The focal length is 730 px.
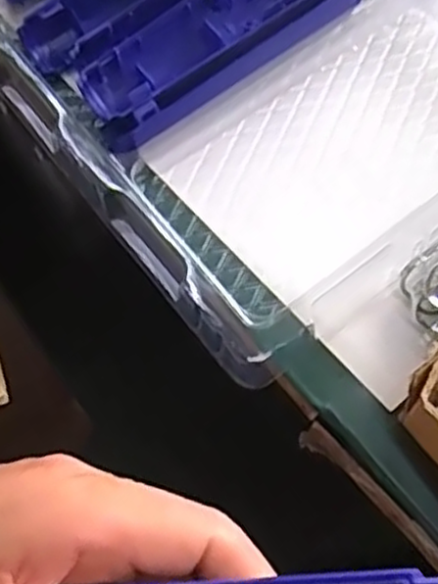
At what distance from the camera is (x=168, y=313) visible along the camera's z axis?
1.135 meters

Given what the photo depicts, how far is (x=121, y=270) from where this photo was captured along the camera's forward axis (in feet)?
3.644

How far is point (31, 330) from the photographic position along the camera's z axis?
1.111 m

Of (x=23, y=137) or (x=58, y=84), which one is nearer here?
(x=58, y=84)

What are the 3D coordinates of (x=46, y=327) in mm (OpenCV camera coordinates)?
(-262, 54, 1114)

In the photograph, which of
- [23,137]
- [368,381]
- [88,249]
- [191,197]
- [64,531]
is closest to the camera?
[64,531]

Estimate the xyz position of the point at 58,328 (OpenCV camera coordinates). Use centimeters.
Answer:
(-24.6, 5.6, 111.9)

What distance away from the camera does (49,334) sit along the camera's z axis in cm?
111.7

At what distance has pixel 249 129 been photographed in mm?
369

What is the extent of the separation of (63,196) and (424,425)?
0.834 meters

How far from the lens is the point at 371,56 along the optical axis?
387 millimetres

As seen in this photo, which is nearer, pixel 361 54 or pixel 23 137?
pixel 361 54

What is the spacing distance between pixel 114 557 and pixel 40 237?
2.955ft

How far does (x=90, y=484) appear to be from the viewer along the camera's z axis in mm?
203

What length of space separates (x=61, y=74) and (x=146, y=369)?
31.95 inches

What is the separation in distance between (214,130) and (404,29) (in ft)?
0.398

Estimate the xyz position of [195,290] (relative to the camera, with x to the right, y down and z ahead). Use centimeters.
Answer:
(-1.0, -0.1, 30.6)

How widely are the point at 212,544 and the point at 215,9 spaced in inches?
10.64

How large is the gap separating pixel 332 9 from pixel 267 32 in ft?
0.127

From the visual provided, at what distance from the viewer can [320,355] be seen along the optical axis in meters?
0.323

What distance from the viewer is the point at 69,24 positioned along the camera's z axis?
380 millimetres

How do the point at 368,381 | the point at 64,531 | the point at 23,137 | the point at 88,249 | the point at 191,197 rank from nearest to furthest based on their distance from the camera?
the point at 64,531 < the point at 368,381 < the point at 191,197 < the point at 23,137 < the point at 88,249

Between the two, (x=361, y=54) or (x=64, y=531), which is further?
(x=361, y=54)
